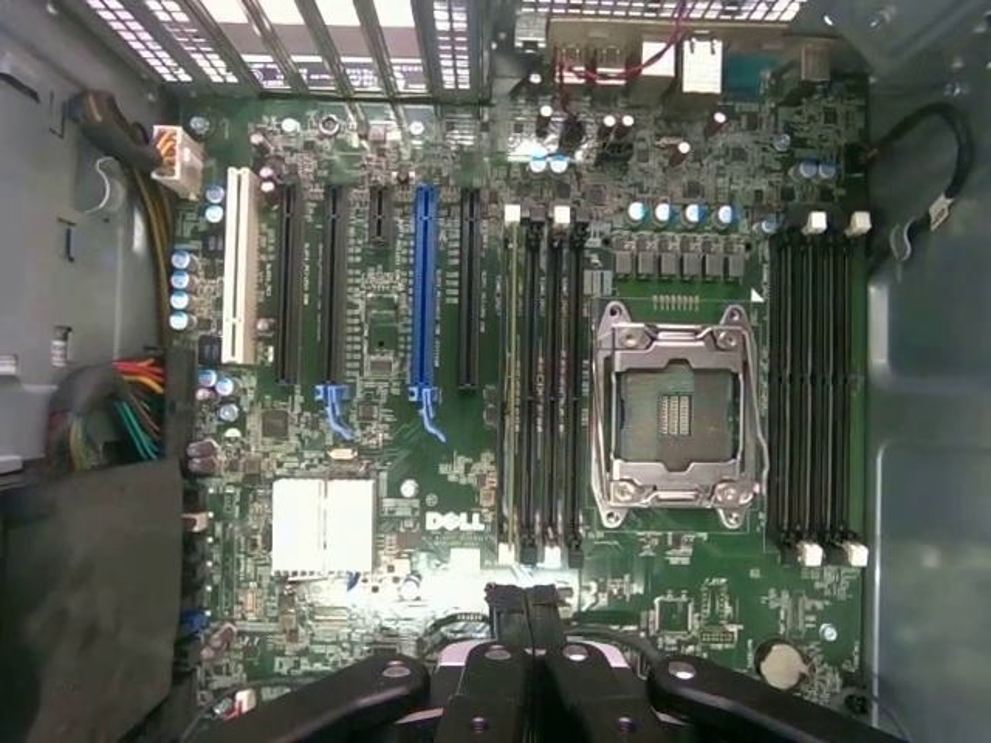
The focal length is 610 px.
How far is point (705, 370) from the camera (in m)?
0.279
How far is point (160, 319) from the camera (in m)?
0.276
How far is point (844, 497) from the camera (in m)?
0.278
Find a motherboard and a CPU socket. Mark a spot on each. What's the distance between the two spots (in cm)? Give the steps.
Motherboard: pixel (514, 341), depth ≈ 27.8 cm
CPU socket: pixel (678, 441), depth ≈ 27.9 cm
Difference across the image ≈ 8.8 cm
Depth difference = 27.9 − 27.8 = 0.1 cm
Total distance = √(difference across the image² + depth difference²) = √(8.8² + 0.1²) = 8.8 cm
